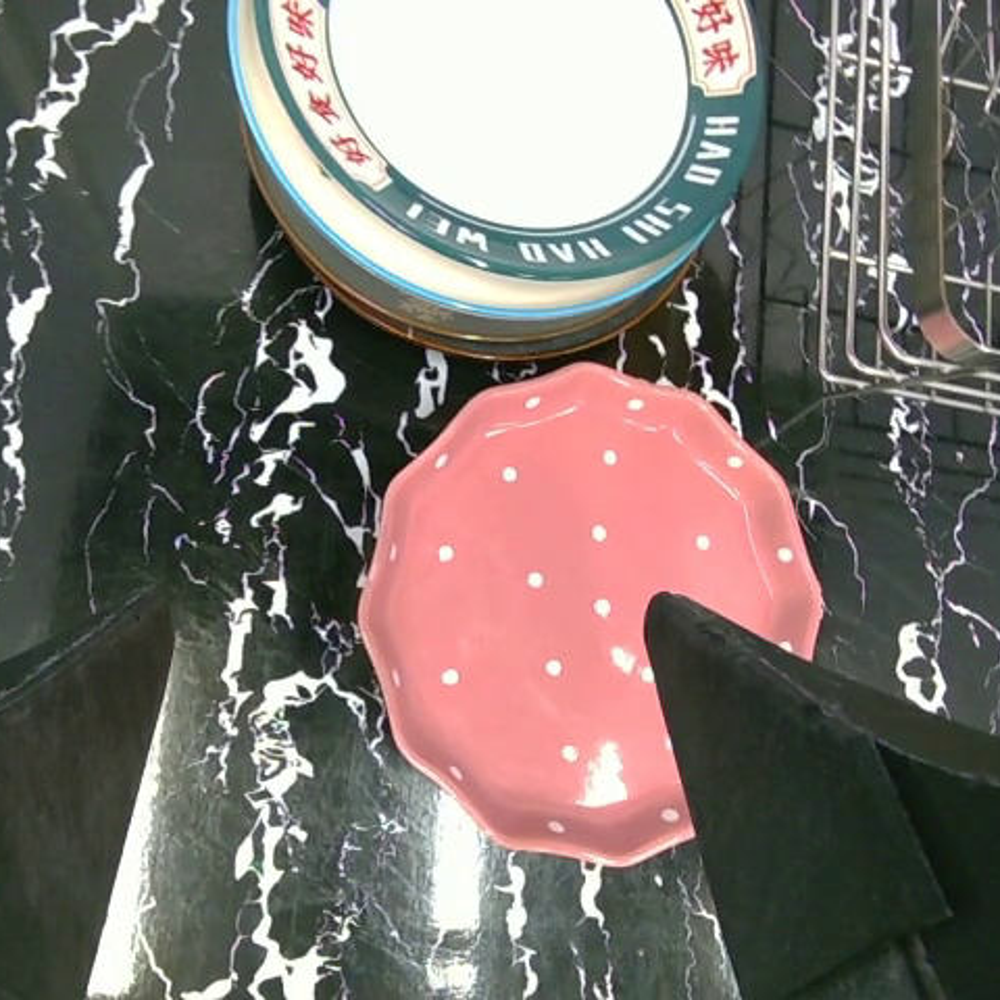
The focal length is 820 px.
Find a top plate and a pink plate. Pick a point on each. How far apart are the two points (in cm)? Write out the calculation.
Top plate: at (544, 140), depth ≈ 31.2 cm
Pink plate: at (586, 490), depth ≈ 34.2 cm
Offset in the image plane ≈ 13.6 cm
Depth offset = 34.2 - 31.2 = 3.0 cm
Distance = sqrt(offset in the image plane^2 + depth offset^2) = sqrt(13.6^2 + 3.0^2) = 13.9 cm
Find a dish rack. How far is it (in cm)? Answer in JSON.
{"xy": [944, 342], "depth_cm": 29.6}
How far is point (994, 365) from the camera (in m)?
0.299
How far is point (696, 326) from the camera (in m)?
0.394
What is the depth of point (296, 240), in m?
0.329
